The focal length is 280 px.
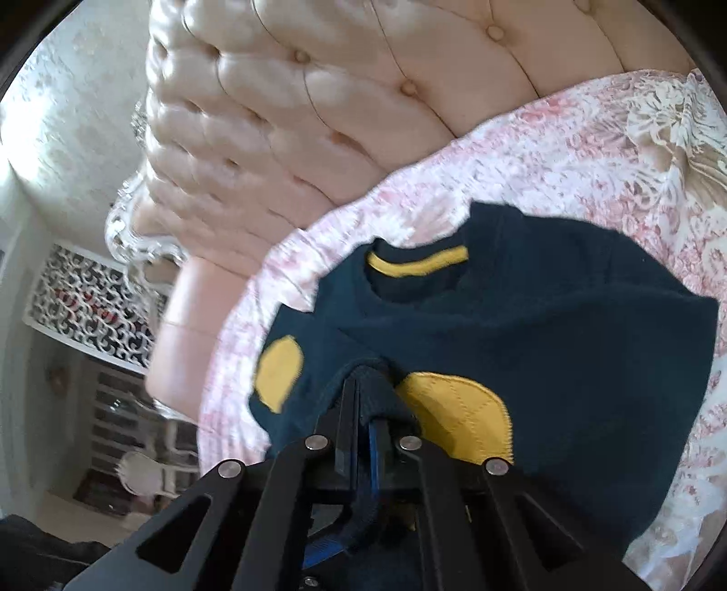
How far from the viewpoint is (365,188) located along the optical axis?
415 mm

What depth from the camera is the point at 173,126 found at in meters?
0.353

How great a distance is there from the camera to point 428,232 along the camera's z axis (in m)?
0.206

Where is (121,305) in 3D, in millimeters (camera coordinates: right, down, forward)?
(-1912, -55, 1616)

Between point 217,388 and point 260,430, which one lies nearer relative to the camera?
point 260,430

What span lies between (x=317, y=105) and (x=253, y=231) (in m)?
0.367

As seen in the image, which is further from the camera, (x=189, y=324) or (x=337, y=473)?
(x=189, y=324)

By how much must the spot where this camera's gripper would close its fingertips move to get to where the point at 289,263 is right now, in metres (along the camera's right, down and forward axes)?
(-0.125, -0.119, 0.334)

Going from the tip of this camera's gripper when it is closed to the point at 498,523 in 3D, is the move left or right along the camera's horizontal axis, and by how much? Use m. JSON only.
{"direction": "right", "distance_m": 0.030}

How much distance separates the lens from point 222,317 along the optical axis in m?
0.765

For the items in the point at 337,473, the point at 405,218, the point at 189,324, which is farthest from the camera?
the point at 189,324

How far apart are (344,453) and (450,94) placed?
36.0cm

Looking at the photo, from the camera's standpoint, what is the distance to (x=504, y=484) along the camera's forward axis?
0.054 metres

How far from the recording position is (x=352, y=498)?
62 millimetres

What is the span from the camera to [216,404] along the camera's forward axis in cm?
47.7

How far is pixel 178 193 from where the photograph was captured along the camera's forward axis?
0.523m

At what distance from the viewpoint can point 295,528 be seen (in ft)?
0.146

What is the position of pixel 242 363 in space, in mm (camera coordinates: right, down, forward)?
(-208, 90, 455)

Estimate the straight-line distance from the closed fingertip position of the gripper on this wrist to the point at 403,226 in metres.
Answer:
0.162

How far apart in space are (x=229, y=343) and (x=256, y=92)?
0.516 metres

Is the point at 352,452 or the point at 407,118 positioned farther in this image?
the point at 407,118

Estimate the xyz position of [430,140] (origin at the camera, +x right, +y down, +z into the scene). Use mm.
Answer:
(91, -225, 311)

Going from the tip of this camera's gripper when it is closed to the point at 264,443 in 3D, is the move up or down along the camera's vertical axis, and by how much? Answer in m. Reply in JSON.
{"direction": "down", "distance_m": 0.119}

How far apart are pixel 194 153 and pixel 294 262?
31.4 centimetres

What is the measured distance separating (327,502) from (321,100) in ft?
1.302

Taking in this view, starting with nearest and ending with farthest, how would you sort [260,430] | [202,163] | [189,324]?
[260,430], [202,163], [189,324]

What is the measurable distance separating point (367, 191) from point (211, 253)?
549mm
